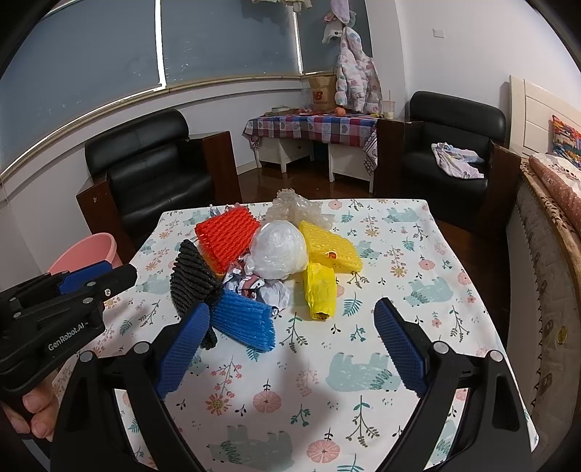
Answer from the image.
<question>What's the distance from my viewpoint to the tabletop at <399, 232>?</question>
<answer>Maybe 31.1 centimetres.</answer>
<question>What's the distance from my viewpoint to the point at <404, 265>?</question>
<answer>Maybe 25.8 centimetres.</answer>
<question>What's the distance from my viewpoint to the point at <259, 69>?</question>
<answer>Maybe 175.1 centimetres.</answer>
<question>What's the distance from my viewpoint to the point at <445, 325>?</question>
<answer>Maybe 17.6 centimetres.</answer>
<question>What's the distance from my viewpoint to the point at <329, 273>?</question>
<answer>Maybe 24.1 centimetres.</answer>
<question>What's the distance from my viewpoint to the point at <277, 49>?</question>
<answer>Maybe 175.5 centimetres.</answer>
